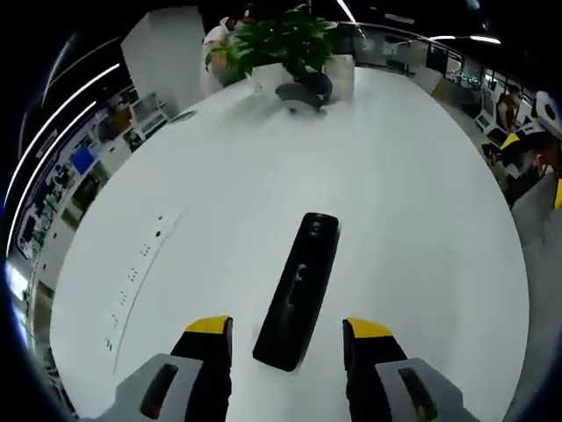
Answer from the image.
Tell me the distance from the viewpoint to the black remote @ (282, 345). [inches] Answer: approximately 5.1 inches
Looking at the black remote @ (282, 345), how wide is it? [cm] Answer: approximately 4.1 centimetres
